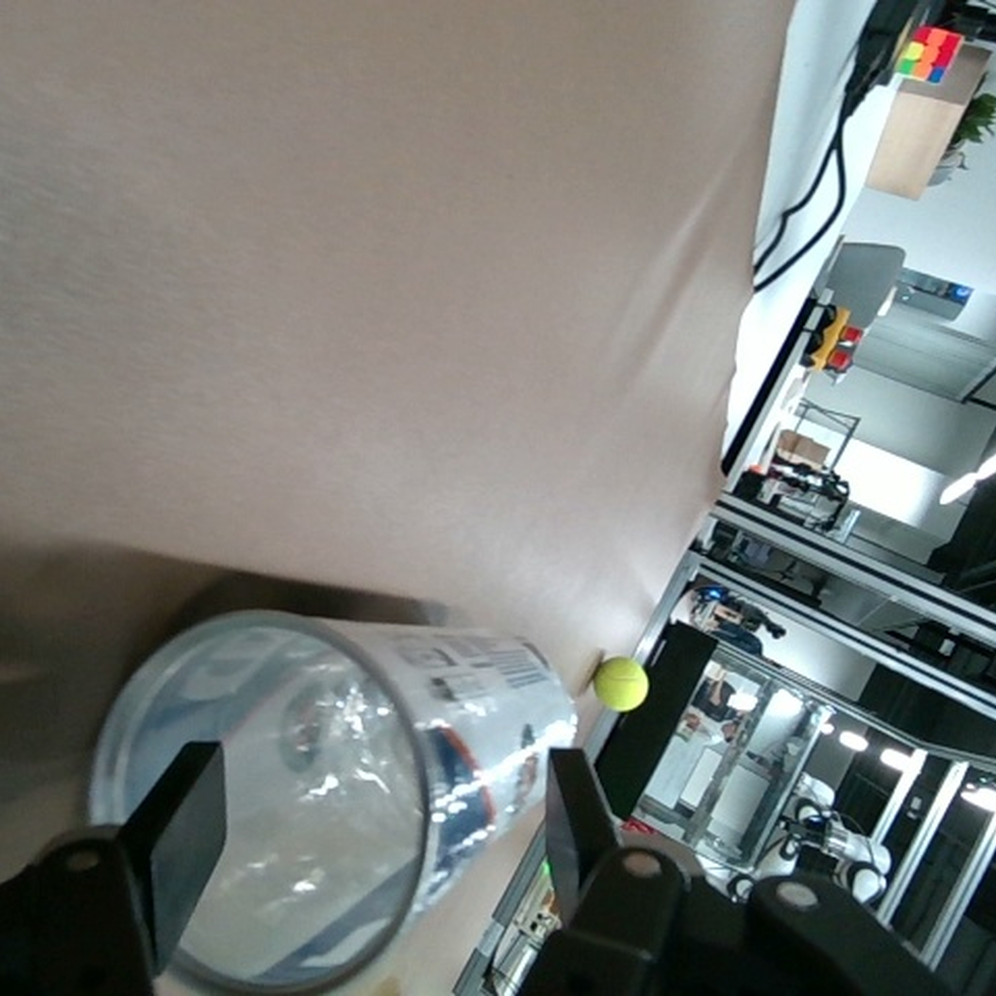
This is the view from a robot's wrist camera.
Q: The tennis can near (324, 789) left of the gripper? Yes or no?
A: Yes
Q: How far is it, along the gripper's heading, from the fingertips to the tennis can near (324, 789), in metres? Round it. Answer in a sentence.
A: The tennis can near (324, 789) lies ahead of the gripper tips, along the gripper axis, by 0.03 m.
